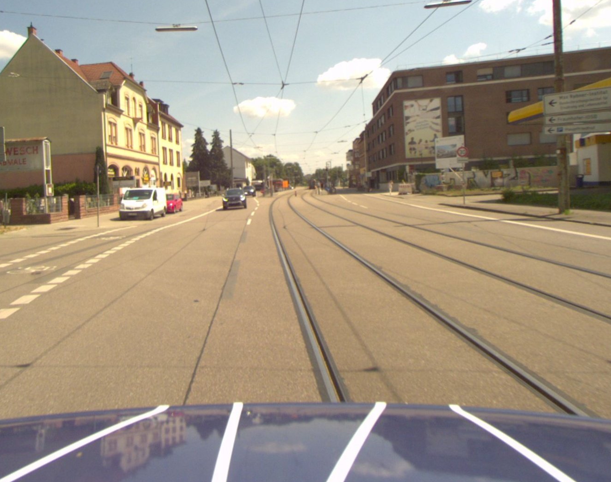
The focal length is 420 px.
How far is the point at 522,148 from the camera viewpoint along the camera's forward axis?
61.4m

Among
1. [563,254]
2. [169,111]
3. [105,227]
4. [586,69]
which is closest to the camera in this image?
[563,254]

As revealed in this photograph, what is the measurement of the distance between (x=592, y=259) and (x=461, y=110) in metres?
57.9

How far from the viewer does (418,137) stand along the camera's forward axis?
2463 inches

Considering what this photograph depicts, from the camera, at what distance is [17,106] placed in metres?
32.9

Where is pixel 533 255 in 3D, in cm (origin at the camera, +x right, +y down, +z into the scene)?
(457, 23, 972)

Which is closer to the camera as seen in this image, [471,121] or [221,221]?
[221,221]

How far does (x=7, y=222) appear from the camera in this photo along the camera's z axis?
20.8 metres

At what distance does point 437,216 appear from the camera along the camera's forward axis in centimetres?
2013

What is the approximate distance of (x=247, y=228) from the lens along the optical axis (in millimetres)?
17152

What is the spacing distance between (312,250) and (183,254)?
3.31m

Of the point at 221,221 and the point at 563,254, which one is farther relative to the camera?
the point at 221,221

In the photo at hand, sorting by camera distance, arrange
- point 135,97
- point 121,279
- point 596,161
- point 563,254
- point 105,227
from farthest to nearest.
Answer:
point 135,97 > point 596,161 > point 105,227 > point 563,254 > point 121,279

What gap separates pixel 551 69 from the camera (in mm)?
59711

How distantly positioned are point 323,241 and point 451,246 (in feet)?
11.3

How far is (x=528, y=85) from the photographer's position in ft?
197

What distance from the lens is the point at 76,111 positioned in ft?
109

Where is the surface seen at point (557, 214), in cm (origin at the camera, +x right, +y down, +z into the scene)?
(930, -113, 1784)

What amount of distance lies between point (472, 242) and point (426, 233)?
2.39 m

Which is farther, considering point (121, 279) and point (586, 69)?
point (586, 69)

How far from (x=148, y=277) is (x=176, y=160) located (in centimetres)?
5313

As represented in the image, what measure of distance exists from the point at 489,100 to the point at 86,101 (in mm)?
52276

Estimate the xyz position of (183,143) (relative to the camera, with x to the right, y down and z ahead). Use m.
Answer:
(-19.02, -14.97, 61.21)
